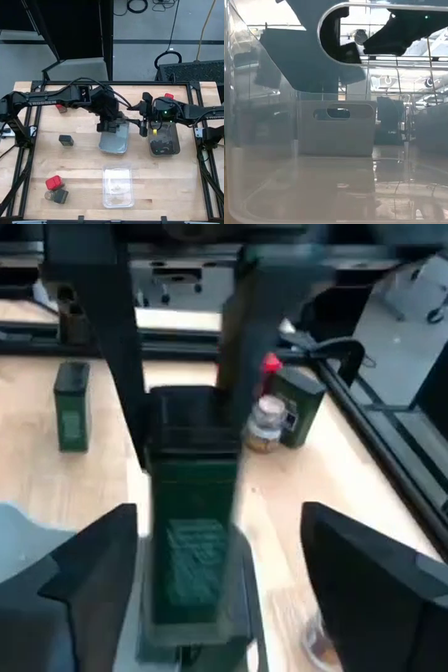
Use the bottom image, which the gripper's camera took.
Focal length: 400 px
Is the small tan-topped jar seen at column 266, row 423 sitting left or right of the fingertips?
right
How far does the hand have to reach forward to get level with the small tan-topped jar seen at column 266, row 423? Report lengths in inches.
13.2
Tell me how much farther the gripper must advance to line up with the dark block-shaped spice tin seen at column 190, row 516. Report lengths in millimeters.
20
